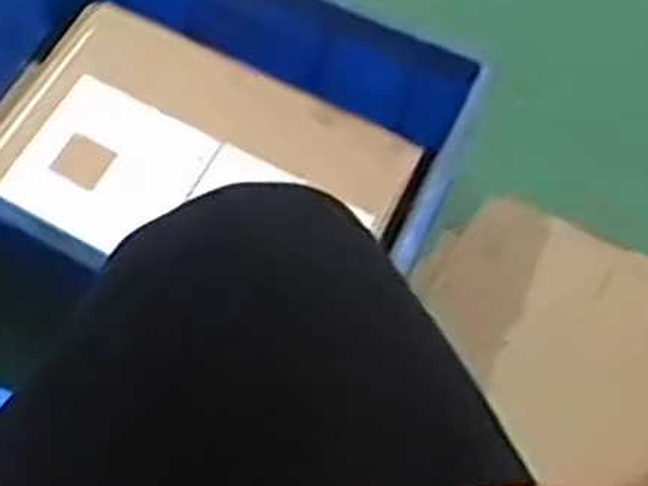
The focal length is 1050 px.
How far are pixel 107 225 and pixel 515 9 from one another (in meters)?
0.537

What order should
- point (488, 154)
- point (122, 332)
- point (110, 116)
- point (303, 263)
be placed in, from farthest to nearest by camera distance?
1. point (488, 154)
2. point (110, 116)
3. point (122, 332)
4. point (303, 263)

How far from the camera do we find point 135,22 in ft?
3.657

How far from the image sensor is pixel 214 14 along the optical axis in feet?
3.610

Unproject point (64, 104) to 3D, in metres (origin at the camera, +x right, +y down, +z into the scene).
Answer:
(-0.258, -0.137, 1.017)

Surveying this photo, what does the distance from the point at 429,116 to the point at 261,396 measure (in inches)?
19.56

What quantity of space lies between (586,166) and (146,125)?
1.908 feet

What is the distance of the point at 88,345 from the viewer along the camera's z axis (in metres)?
0.681

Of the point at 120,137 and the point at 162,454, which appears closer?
the point at 162,454

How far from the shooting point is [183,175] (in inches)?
40.53

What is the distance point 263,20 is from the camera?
1083 mm

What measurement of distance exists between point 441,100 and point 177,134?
10.42 inches

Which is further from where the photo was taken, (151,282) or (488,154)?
(488,154)

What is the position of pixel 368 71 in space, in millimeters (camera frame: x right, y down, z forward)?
(45, -175, 1073)

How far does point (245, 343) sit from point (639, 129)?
74.5 cm

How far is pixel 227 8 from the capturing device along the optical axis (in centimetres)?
109.0

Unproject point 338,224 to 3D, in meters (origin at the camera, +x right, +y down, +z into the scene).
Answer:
(0.007, -0.010, 0.564)

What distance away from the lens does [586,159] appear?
4.363 feet

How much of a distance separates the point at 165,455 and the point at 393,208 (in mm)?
453

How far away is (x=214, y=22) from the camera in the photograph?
1.106 metres

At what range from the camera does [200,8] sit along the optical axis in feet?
3.606

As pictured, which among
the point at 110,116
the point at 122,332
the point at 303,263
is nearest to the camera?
the point at 303,263

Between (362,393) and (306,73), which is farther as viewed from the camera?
(306,73)
